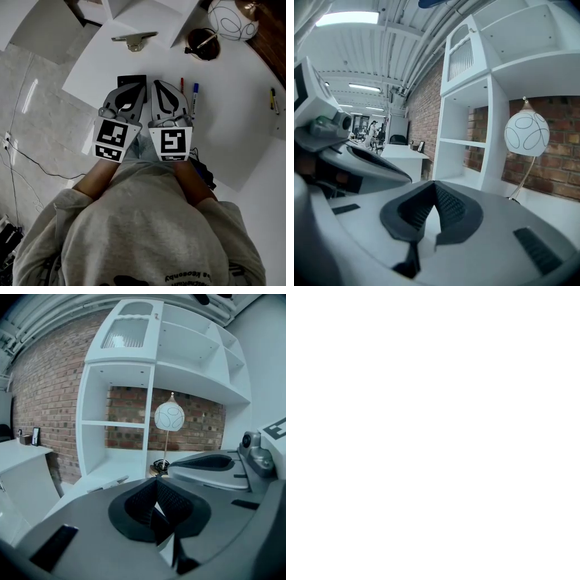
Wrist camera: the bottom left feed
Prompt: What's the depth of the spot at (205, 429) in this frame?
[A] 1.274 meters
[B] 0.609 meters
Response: [B] 0.609 meters

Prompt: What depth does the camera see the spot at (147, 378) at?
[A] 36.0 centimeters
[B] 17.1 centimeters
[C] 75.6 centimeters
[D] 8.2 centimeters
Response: [A] 36.0 centimeters

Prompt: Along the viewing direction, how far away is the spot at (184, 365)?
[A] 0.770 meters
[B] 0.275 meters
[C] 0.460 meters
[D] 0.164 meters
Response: [C] 0.460 meters

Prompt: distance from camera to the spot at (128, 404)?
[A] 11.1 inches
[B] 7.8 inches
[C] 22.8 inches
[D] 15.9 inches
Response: [C] 22.8 inches

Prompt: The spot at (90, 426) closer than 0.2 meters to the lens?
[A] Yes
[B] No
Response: [B] No

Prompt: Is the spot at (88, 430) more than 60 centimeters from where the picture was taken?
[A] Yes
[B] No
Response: [B] No

